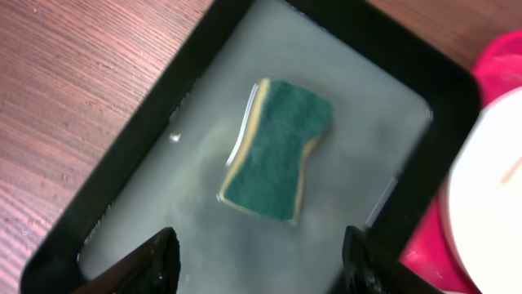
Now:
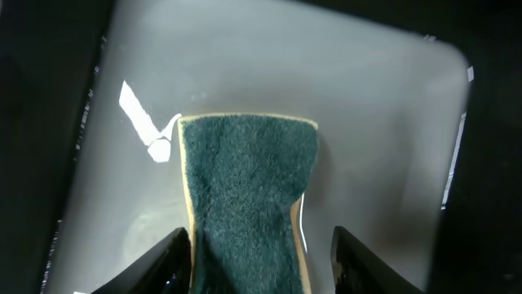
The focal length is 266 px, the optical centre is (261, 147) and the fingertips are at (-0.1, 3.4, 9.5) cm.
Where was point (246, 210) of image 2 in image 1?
[286, 133]
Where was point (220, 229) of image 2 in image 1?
[269, 137]
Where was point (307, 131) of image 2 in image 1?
[332, 106]
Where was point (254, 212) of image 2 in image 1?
[289, 136]
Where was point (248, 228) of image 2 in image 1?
[283, 142]
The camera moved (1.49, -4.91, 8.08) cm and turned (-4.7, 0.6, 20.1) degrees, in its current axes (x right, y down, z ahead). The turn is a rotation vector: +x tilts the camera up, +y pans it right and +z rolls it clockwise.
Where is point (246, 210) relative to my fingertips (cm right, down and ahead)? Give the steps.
In image 1: (286, 133)
Lens distortion: small
With the camera's turn undone = (286, 133) rotated by (4.7, -0.6, -20.1) degrees = (273, 104)
Shift in y = 104 - 210 = -106 px
Pixels from centre = 104 - 147 = -43 px
Depth = (focal length × move down - pixels from centre × move ahead) / shift = (266 × (-4.91) - (-43) × 8.08) / (-106) = (-1306.06 - (-347.44)) / (-106) = -958.62 / (-106) = 9.0 cm
Right of the camera = (x - centre x) × depth / focal length = (246 - 261) × 9.0 / 266 = -0.5 cm
Down from the camera = (y - centre y) × depth / focal length = (210 - 147) × 9.0 / 266 = 2.1 cm
From the fingertips = (right, down, depth) - fingertips = (-0.5, 2.1, 9.0) - (-0.1, 3.4, 9.5) = (-0.4, -1.3, -0.5) cm
Is that point where the fingertips would close? maybe
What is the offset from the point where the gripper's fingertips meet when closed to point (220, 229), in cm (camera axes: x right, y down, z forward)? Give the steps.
In image 1: (269, 137)
Lens distortion: small
With the camera's turn undone = (269, 137) rotated by (4.7, -0.6, -20.1) degrees = (259, 114)
Shift in y = 114 - 229 = -115 px
Pixels from centre = 114 - 147 = -33 px
Depth = (focal length × move down - pixels from centre × move ahead) / shift = (266 × (-4.91) - (-33) × 8.08) / (-115) = (-1306.06 - (-266.64)) / (-115) = -1039.42 / (-115) = 9.0 cm
Right of the camera = (x - centre x) × depth / focal length = (220 - 261) × 9.0 / 266 = -1.4 cm
Down from the camera = (y - centre y) × depth / focal length = (229 - 147) × 9.0 / 266 = 2.8 cm
From the fingertips = (right, down, depth) - fingertips = (-1.4, 2.8, 9.0) - (-0.1, 3.4, 9.5) = (-1.3, -0.6, -0.5) cm
Is that point where the fingertips would close? yes
